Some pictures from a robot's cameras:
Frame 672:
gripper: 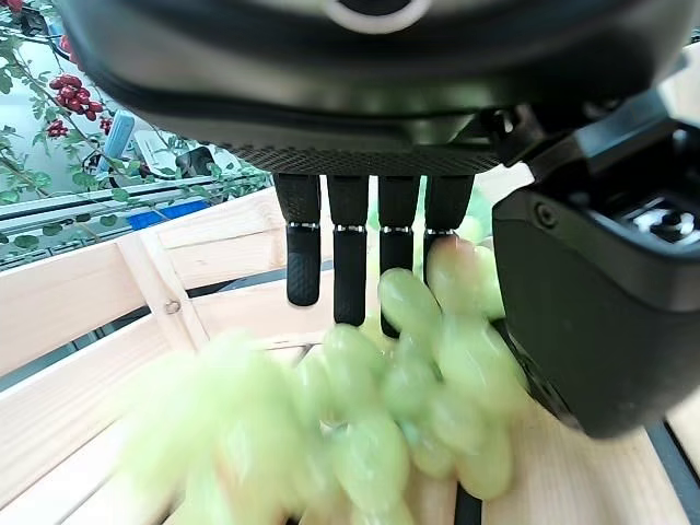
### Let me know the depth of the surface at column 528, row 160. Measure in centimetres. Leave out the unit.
6.4

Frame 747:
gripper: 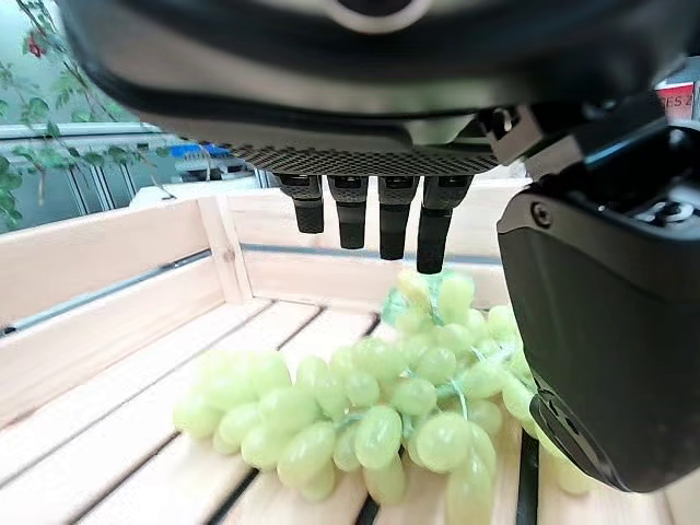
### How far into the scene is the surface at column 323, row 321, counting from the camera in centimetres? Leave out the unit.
34.9

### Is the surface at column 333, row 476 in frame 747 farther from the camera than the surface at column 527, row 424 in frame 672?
Yep

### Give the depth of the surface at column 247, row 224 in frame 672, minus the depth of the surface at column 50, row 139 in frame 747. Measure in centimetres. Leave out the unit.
-38.5

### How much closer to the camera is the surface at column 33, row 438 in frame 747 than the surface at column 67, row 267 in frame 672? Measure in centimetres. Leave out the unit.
5.5

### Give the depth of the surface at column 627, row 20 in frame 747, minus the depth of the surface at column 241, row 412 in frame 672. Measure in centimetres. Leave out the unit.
-5.3

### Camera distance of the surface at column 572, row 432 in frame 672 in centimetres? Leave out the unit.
9.9

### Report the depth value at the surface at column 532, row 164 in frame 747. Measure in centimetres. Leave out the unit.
6.4

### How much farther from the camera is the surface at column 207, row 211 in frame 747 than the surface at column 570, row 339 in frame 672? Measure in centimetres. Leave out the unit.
32.0

